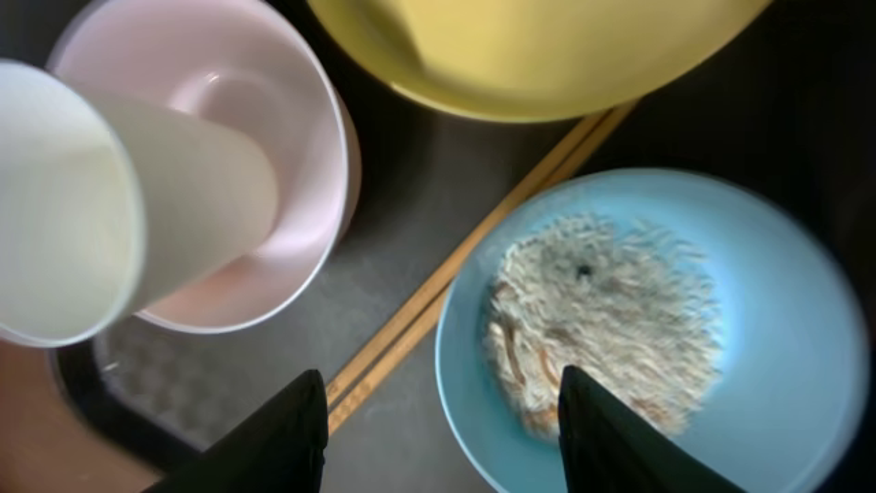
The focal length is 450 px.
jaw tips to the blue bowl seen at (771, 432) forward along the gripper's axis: 3.7 cm.
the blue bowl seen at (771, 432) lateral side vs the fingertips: Right.
